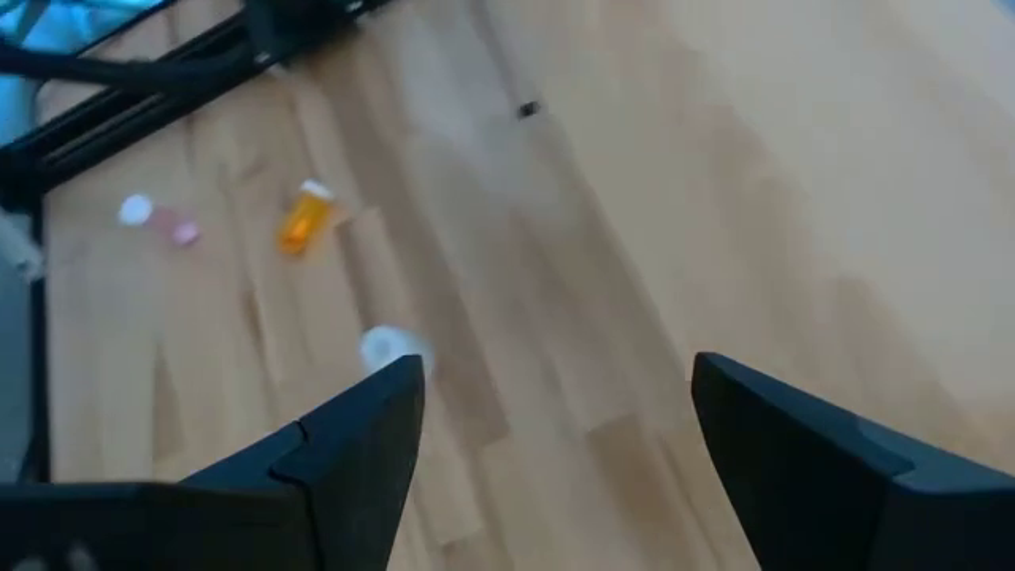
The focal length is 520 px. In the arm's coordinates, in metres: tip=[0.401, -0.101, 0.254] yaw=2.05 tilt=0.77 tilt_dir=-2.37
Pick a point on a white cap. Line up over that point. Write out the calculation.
White cap: pixel (389, 341)
Where the gripper would land: (636, 448)
Error right in the image ≈ -0.151 m
Error up in the image ≈ 0.065 m
Image right, in the arm's axes = (cos(yaw), sin(yaw)) = (cos(2.05), sin(2.05)) = (-0.461, 0.887)
Image up, in the arm's axes = (-sin(yaw), cos(yaw)) = (-0.887, -0.461)
Move = error right · image right + error up · image up = -0.151 · (-0.461, 0.887) + 0.065 · (-0.887, -0.461) = (0.012, -0.164) m
Goal = tip + move = (0.401, -0.101) + (0.012, -0.164) = (0.413, -0.265) m
Distance to move = √(0.012² + (-0.164)²) = 0.164 m
Lined up before moving (within 0.02 m)? 0.164 ≥ 0.02, so no
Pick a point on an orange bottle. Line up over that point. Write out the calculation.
Orange bottle: pixel (308, 216)
Where the gripper would land: (636, 448)
Error right in the image ≈ -0.265 m
Error up in the image ≈ 0.195 m
Image right, in the arm's axes = (cos(yaw), sin(yaw)) = (cos(2.05), sin(2.05)) = (-0.461, 0.887)
Image up, in the arm's axes = (-sin(yaw), cos(yaw)) = (-0.887, -0.461)
Move = error right · image right + error up · image up = -0.265 · (-0.461, 0.887) + 0.195 · (-0.887, -0.461) = (-0.051, -0.325) m
Goal = tip + move = (0.401, -0.101) + (-0.051, -0.325) = (0.350, -0.426) m
Distance to move = √((-0.051)² + (-0.325)²) = 0.329 m
Lined up before moving (within 0.02 m)? 0.329 ≥ 0.02, so no
